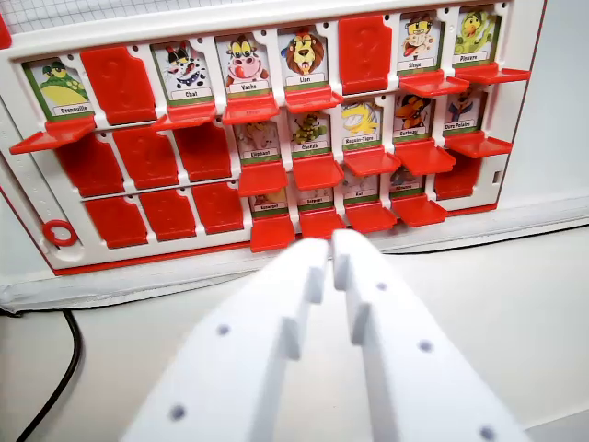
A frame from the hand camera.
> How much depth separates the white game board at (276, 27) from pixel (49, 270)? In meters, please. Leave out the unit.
0.066
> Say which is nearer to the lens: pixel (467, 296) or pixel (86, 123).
pixel (86, 123)
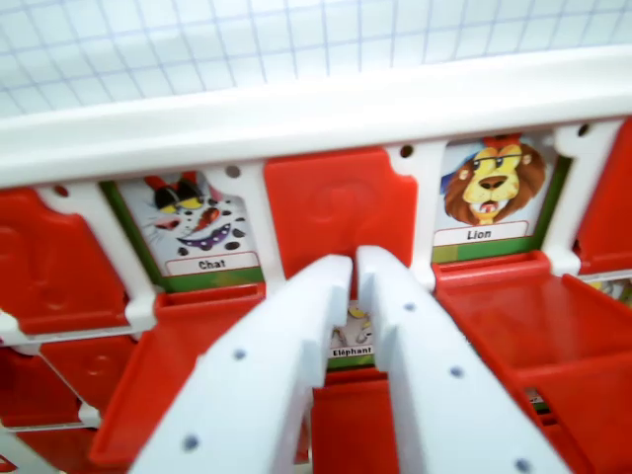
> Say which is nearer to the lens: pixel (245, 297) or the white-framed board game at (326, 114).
white-framed board game at (326, 114)
